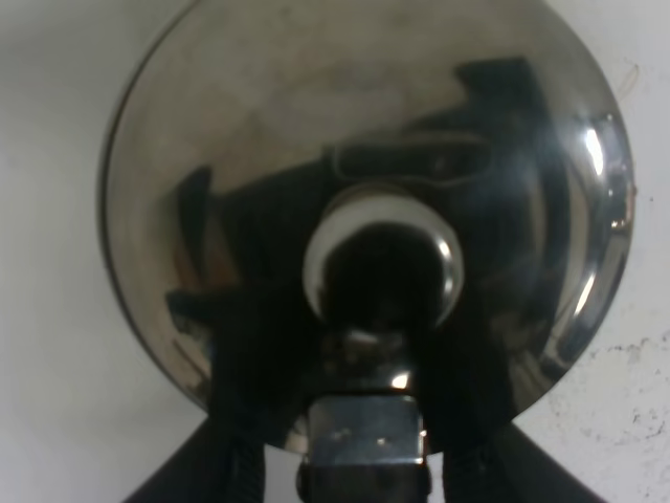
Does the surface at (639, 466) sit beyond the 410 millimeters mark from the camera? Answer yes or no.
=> no
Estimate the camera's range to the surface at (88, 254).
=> 180 millimeters
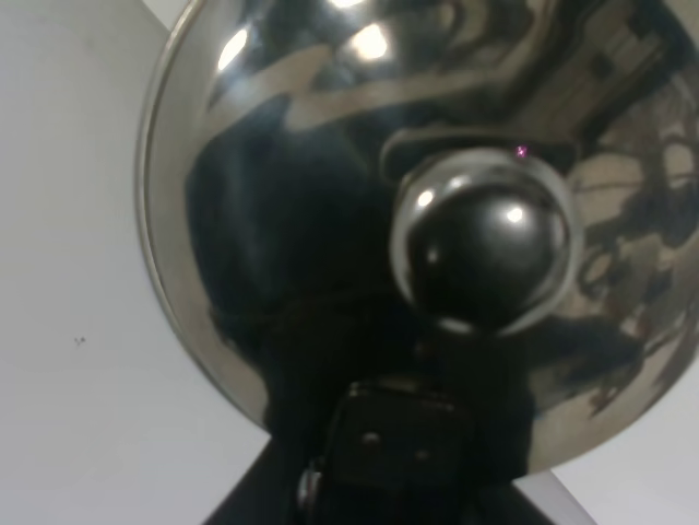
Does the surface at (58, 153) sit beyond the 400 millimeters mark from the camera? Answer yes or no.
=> no
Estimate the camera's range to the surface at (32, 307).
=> 330 millimeters
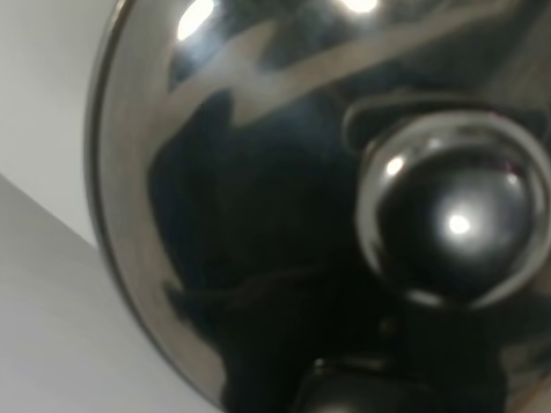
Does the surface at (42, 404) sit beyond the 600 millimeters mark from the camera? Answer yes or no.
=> no
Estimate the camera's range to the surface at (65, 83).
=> 287 millimeters
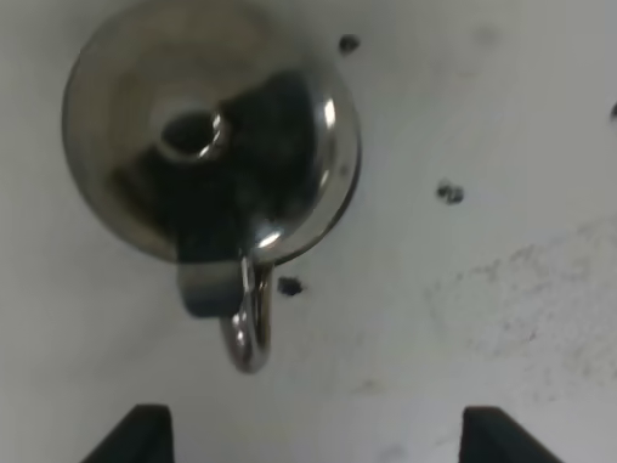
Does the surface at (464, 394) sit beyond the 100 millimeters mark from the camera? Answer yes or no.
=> yes
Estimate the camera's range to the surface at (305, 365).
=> 290 millimeters
